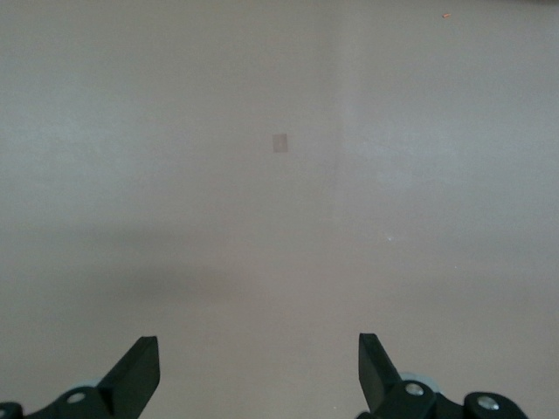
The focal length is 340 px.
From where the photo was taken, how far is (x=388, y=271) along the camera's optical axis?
0.581 m

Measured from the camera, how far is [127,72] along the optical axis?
0.540m

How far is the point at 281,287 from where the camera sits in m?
0.579

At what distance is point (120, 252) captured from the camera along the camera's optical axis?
0.565m

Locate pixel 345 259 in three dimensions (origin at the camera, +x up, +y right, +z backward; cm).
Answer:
(-7.9, 10.8, -57.7)

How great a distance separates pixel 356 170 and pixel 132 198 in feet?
1.231

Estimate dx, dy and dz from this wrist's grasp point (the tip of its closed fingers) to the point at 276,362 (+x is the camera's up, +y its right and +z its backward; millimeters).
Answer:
(-199, 0, -426)

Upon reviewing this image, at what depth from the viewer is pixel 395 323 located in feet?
1.935

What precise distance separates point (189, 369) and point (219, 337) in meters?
0.079

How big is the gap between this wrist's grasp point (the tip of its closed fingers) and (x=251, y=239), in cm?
40.8

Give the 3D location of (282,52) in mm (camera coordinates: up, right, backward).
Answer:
(259, 1, -545)

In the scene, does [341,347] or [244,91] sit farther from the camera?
[341,347]

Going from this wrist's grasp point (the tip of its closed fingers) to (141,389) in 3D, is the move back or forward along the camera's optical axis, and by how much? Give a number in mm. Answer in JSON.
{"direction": "back", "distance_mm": 31}

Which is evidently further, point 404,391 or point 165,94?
point 165,94

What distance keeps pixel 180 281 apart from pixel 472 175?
527 millimetres

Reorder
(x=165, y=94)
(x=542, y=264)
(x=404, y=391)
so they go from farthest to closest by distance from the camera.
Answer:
(x=542, y=264) → (x=165, y=94) → (x=404, y=391)

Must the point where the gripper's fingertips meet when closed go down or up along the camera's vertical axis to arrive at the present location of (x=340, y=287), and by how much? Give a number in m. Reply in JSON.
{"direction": "down", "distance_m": 0.065}

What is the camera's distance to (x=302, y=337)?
587 millimetres

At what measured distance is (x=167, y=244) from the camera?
22.31 inches

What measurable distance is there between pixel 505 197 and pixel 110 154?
0.668 meters

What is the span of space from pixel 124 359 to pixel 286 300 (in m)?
0.467

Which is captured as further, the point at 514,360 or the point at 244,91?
the point at 514,360

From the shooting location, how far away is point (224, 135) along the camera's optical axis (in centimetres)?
55.4

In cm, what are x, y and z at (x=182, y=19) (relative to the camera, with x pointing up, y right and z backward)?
(30.9, -15.8, -53.5)

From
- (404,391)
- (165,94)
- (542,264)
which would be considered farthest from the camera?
(542,264)

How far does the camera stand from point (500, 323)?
0.595 metres

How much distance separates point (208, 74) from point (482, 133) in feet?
1.527
